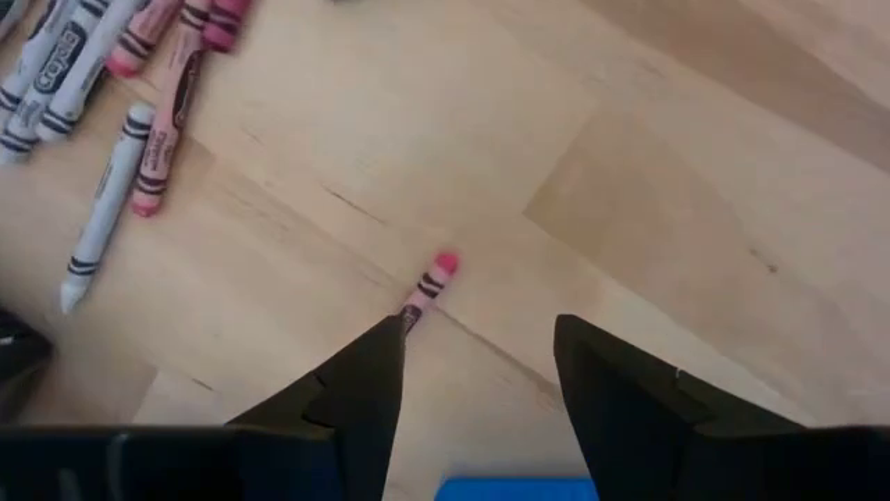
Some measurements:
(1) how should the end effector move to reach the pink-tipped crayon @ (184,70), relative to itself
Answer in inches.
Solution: left: 3.9, up: 2.4 and forward: 2.7
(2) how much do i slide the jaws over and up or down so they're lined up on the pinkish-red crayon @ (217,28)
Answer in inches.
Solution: left: 3.4 and up: 2.9
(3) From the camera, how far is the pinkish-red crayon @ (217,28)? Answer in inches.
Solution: 5.8
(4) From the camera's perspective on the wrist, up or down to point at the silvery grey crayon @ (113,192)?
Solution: up
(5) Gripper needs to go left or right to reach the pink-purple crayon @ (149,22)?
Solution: left
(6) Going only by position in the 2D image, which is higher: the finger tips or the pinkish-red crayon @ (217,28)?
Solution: the pinkish-red crayon @ (217,28)
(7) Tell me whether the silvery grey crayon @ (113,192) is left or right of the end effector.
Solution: left
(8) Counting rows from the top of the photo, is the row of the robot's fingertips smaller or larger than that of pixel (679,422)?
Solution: smaller
